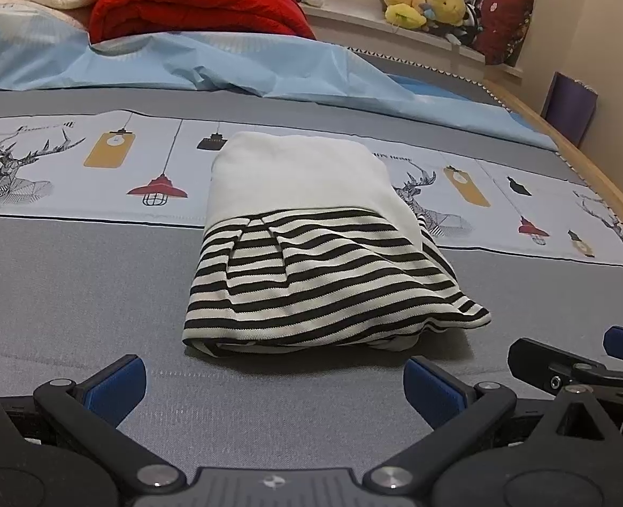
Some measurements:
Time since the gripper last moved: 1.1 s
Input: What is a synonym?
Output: A synonym is a word that means the same or nearly the same as another word.
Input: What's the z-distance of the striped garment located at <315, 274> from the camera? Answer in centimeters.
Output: 32.2 cm
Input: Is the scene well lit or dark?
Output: Fairly well lit
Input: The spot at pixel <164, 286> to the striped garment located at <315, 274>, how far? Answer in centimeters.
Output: 15.6 cm
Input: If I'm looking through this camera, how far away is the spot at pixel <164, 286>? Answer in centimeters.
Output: 37.1 cm
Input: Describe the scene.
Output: A folded white garment with black stripes on its lower part lies on a grey bed-like surface, across a band printed with deer and hanging lamps. Behind it are a light blue sheet, something red and padded, and some plush toys on a ledge. Black gripper fingers with blue pads reach in from the bottom of the view.
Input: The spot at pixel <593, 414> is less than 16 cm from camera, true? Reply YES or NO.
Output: YES
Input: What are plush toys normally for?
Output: Playing with or cuddling
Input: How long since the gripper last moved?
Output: 1.1 s
